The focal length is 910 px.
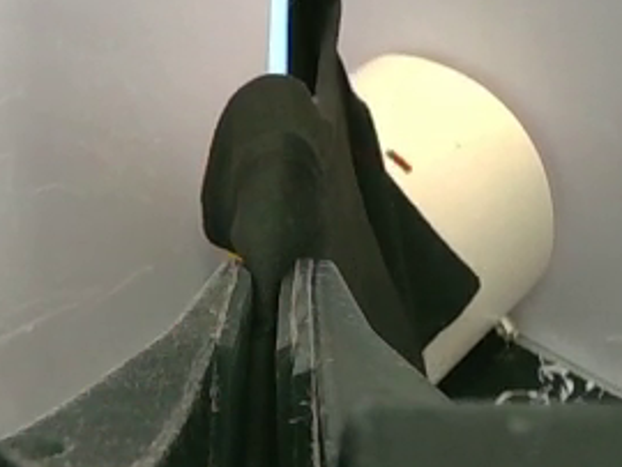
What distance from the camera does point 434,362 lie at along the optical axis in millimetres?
671

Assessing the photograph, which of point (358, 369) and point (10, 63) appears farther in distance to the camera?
point (10, 63)

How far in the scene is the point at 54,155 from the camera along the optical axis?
0.697 metres

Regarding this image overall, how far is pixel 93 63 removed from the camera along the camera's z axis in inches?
27.11

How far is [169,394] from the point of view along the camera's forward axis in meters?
0.091

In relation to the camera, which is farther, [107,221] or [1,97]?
[107,221]

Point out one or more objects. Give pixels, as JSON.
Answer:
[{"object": "black fabric", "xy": [275, 166]}]

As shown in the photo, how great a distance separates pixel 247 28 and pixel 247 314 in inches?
26.69

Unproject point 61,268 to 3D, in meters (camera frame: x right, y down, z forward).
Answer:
(-0.204, 0.027, 0.744)

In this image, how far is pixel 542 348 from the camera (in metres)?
0.793

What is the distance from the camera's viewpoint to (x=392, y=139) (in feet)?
2.132

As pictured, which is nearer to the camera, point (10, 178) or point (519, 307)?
point (10, 178)

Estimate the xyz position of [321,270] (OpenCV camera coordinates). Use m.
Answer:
(0.002, 0.005, 0.140)

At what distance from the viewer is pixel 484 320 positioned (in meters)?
0.715

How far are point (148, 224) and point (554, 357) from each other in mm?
368

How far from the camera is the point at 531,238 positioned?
0.701m

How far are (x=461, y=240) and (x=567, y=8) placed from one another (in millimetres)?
176

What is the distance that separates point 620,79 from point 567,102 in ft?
0.166
